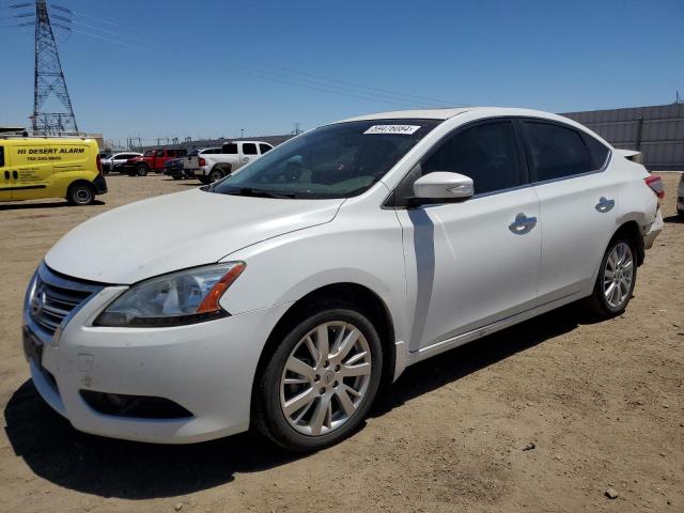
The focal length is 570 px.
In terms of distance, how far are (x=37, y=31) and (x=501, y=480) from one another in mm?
70851

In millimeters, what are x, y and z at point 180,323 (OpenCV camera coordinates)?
(-660, 272, 2303)

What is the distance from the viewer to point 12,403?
329 cm

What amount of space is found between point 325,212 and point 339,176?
544 mm

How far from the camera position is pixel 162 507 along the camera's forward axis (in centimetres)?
236

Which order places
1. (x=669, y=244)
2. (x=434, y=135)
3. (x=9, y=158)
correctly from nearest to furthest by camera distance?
(x=434, y=135) → (x=669, y=244) → (x=9, y=158)

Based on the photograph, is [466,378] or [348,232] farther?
[466,378]

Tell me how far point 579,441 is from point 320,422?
4.34ft

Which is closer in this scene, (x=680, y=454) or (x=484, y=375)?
(x=680, y=454)

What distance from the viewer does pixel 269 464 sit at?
8.77ft

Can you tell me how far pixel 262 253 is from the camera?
246 cm

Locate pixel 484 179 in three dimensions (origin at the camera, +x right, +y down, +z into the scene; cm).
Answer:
(89, -48, 351)

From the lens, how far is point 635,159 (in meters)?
5.14

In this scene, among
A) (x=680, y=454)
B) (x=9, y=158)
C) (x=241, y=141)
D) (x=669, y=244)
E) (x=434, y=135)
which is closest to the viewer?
(x=680, y=454)

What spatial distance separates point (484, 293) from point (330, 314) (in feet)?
3.75

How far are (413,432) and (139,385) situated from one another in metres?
1.42

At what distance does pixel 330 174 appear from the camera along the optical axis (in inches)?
131

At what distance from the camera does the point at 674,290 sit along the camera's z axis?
219 inches

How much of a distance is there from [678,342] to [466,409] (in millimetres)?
2042

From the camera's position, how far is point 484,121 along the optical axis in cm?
362

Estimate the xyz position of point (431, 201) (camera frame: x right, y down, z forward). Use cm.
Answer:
(48, -30, 307)

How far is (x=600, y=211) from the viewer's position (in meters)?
4.17

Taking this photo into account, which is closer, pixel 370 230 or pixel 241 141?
pixel 370 230
